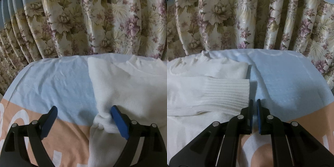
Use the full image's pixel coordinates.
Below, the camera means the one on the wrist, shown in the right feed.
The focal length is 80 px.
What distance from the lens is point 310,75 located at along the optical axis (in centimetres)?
18.5

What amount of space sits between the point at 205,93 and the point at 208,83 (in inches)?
0.88

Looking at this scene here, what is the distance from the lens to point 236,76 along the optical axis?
15.4 centimetres

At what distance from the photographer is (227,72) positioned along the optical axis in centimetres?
15.8

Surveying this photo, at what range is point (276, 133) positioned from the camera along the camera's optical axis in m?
0.05

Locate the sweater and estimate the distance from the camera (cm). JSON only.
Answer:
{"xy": [189, 90], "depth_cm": 13.4}

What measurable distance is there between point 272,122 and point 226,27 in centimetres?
49.5

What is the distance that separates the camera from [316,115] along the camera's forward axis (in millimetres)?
113

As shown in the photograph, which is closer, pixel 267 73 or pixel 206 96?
pixel 206 96

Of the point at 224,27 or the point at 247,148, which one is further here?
the point at 224,27

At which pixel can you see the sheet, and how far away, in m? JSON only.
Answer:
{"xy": [292, 82], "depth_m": 0.166}

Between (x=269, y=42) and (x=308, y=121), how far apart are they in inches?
15.34

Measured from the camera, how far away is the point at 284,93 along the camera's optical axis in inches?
5.80

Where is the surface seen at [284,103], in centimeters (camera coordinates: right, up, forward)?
(6.2, -3.8, 13.4)

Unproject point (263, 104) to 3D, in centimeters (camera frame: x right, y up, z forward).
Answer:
(2.3, -3.6, 13.2)

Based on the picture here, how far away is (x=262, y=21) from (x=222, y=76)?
0.45 m

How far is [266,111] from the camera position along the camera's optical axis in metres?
0.09

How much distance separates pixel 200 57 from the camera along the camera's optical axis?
214mm

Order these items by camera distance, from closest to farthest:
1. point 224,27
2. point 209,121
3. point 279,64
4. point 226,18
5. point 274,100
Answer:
point 209,121 < point 274,100 < point 279,64 < point 226,18 < point 224,27
